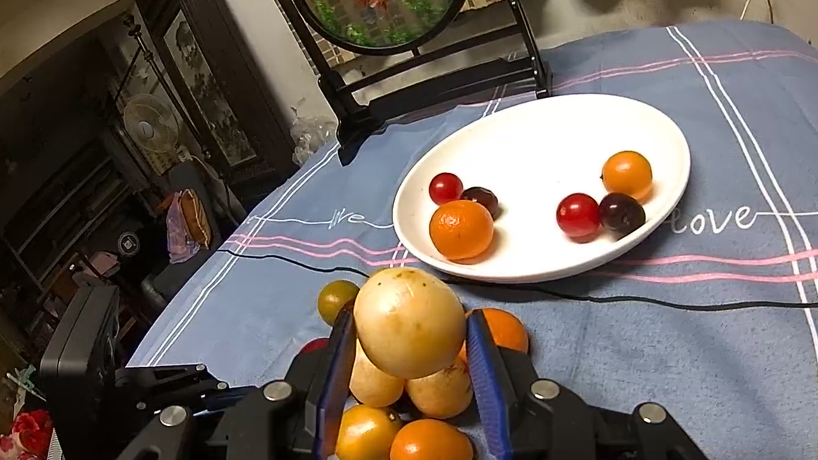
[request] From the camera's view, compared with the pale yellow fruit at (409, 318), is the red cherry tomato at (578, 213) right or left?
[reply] Right.
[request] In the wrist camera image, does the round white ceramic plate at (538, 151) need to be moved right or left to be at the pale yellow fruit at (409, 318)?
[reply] Left.
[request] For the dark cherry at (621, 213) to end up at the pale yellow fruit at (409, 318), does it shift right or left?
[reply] Left.
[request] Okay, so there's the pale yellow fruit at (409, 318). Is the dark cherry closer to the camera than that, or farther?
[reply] Farther.
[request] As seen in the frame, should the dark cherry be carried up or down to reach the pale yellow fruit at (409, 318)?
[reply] Down.
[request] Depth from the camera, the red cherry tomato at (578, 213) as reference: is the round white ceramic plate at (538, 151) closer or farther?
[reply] Farther.
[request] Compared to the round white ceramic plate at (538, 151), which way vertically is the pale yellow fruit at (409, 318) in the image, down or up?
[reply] Down.
